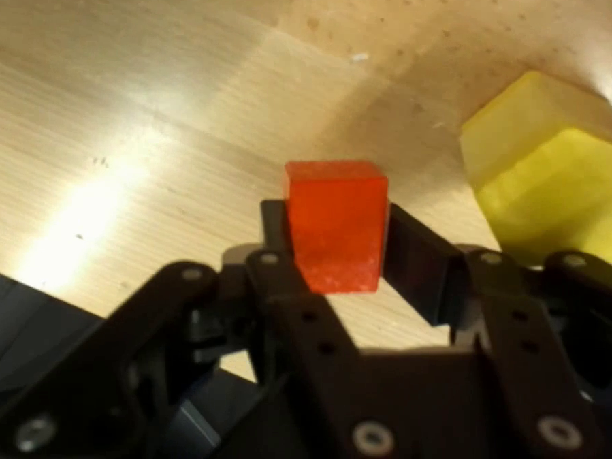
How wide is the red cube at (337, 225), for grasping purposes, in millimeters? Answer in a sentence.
For the red cube at (337, 225), the width is 30 mm.
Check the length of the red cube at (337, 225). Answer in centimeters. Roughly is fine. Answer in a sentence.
From one end to the other, the red cube at (337, 225) is roughly 4 cm.
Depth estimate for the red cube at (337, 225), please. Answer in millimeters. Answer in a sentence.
The camera is separated from the red cube at (337, 225) by 153 mm.
